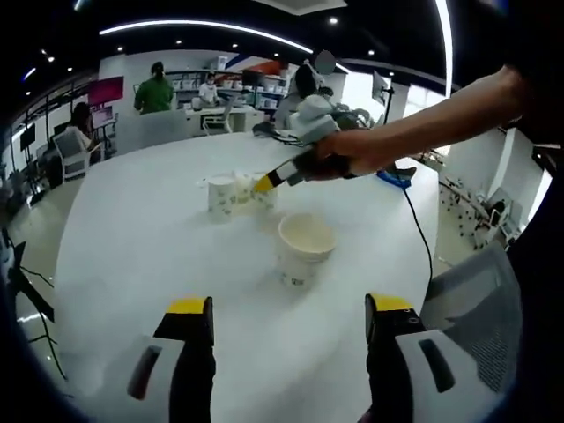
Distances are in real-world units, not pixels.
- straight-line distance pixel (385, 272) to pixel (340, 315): 13.9 cm.
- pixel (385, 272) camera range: 30.9 cm.
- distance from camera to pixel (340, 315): 23.3 cm.
